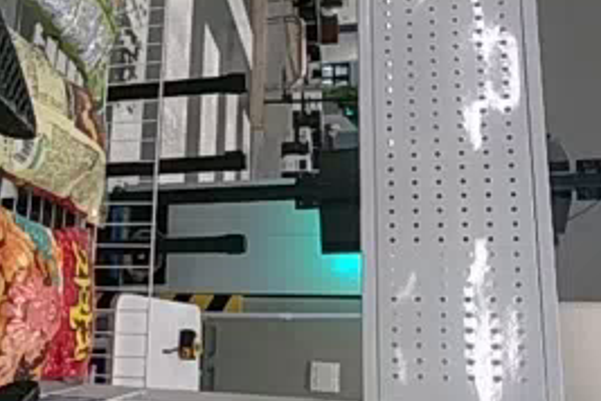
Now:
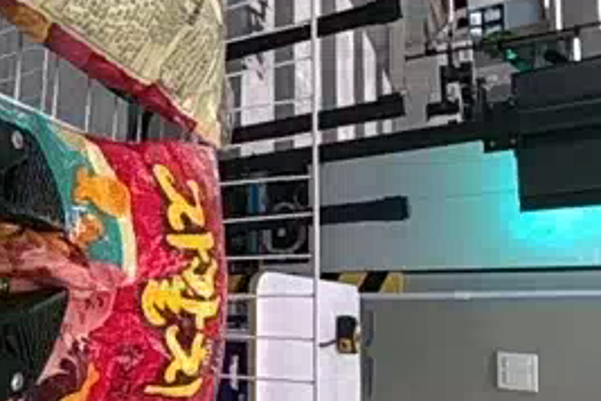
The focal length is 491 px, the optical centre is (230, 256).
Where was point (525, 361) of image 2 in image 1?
[330, 368]
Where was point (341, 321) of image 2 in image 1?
[184, 333]
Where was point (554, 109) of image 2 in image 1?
[340, 183]
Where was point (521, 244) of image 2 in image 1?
[331, 276]
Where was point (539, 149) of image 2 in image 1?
[332, 210]
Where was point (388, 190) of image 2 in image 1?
[230, 228]
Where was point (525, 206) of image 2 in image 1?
[324, 250]
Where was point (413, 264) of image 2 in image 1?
[250, 289]
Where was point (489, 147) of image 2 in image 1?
[299, 205]
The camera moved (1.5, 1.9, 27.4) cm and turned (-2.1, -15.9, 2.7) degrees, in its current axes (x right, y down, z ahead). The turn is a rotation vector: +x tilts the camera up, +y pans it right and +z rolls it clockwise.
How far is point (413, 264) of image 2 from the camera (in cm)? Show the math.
In image 1: (250, 289)
Lens distortion: small
Corrected for the turn = (250, 289) rotated by (2.1, 15.9, -2.7) degrees = (393, 268)
Parallax in x = 393 - 413 = -20 px
Pixels from centre = 393 - 230 = 163 px
Depth = (focal length * move right - pixels from centre * move ahead) / parallax = (491 * 1.5 - 163 * 27.4) / (-20) = (736.5 - 4466.2) / (-20) = -3729.7 / (-20) = 186.5 cm
